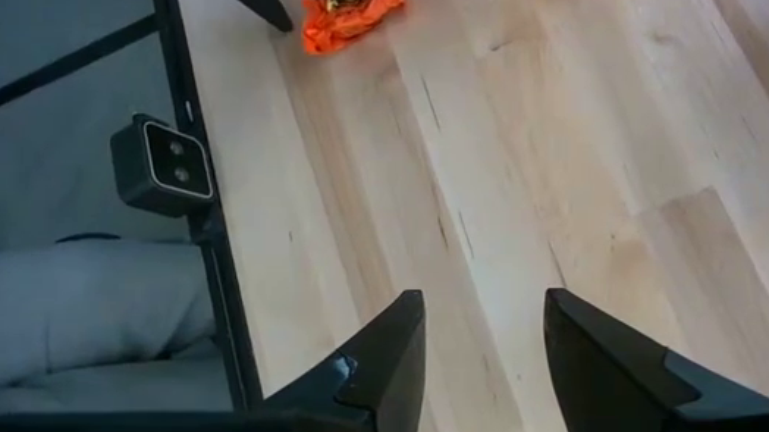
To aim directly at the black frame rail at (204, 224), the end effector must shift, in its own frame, down.
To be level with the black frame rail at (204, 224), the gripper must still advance 190 mm.
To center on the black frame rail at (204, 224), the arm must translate left.
